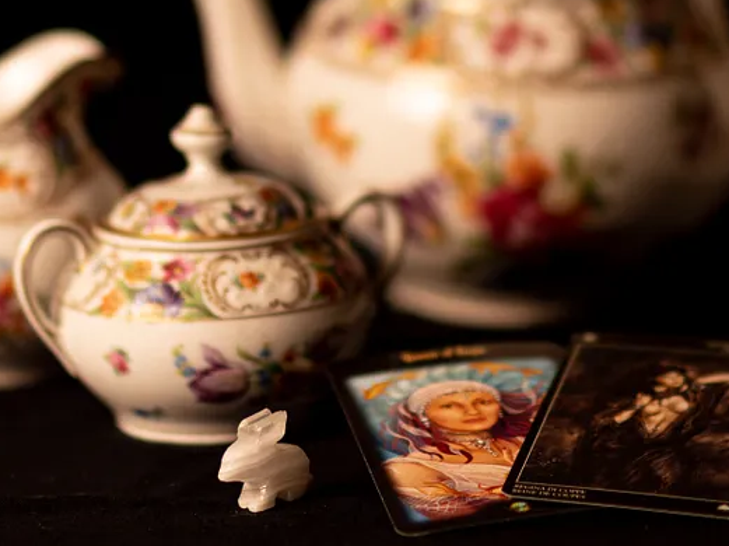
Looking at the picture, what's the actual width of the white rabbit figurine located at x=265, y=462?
Around 2.8 cm
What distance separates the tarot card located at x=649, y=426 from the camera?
Around 83.6 cm
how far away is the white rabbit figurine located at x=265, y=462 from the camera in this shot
Around 82.3 cm
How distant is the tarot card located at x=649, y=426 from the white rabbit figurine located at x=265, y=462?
Around 11.6 cm
